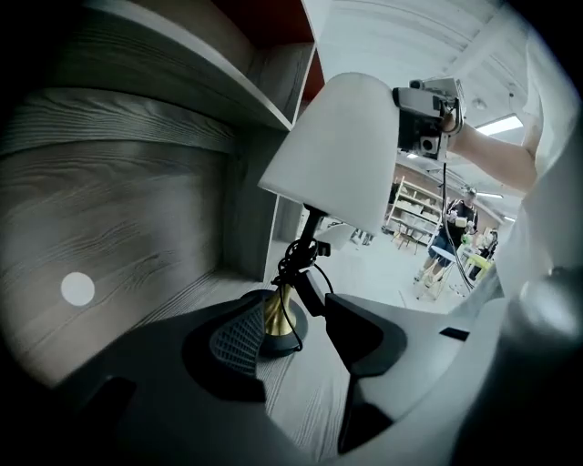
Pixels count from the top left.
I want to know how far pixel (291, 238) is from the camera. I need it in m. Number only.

0.555

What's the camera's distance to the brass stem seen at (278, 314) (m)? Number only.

0.208

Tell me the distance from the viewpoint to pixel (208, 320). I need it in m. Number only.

0.050

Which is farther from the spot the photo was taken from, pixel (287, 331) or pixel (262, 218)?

pixel (262, 218)

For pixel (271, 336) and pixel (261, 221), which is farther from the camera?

pixel (261, 221)

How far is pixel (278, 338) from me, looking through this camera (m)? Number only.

0.201

